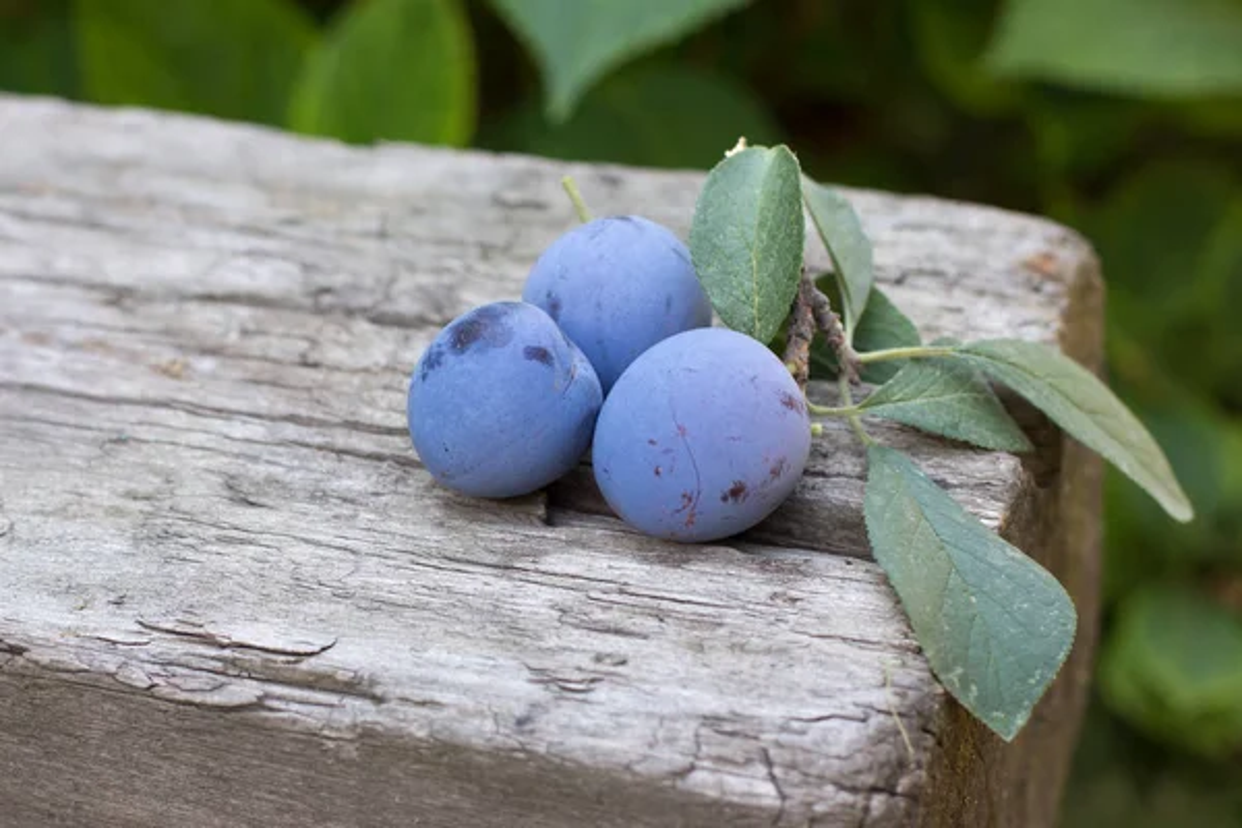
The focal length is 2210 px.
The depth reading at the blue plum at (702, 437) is 303 mm.
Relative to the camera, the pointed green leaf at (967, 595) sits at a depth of 299 mm.
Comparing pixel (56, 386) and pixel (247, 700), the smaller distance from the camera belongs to pixel (247, 700).
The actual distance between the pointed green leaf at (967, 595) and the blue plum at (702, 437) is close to 42 mm.
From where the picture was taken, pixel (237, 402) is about 362 mm away.
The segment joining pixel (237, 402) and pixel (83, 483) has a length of 31 mm.
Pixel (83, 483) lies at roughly 342 mm from the camera.
